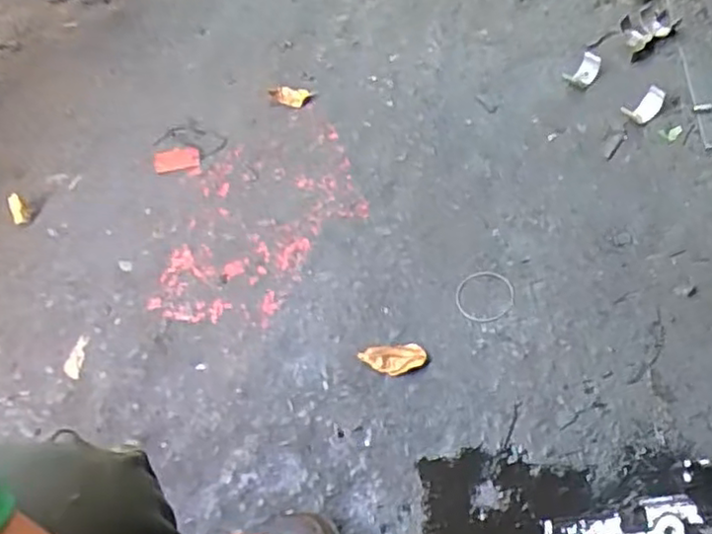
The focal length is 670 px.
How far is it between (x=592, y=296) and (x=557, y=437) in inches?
8.03

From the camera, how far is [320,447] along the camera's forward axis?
0.836 m

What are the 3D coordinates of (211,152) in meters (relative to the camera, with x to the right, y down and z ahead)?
(-0.232, -0.191, 1.215)

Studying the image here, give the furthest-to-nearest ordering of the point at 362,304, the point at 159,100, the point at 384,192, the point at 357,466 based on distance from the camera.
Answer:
1. the point at 159,100
2. the point at 384,192
3. the point at 362,304
4. the point at 357,466

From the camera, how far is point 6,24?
5.372ft

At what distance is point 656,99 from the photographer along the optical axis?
100.7 cm

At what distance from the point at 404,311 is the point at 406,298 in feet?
0.068

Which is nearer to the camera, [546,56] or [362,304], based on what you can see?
[362,304]

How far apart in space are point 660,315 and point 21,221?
99.8cm

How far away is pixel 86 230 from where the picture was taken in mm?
1153

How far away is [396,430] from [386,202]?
0.370 metres

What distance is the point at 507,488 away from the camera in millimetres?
744

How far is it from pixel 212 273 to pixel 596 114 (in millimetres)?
639

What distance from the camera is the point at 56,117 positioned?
4.527 ft

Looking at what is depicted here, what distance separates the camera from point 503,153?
1028 millimetres

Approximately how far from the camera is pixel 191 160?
1.188 meters

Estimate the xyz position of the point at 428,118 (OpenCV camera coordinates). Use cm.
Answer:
(12.6, -24.6, 112.7)

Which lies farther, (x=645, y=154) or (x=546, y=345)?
(x=645, y=154)

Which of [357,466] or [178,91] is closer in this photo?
[357,466]

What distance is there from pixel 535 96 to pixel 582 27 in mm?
175

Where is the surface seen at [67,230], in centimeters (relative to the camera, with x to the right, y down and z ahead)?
(-43.7, -5.4, 116.3)

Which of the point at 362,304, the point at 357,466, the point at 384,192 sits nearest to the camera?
the point at 357,466

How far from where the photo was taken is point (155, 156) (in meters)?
1.220
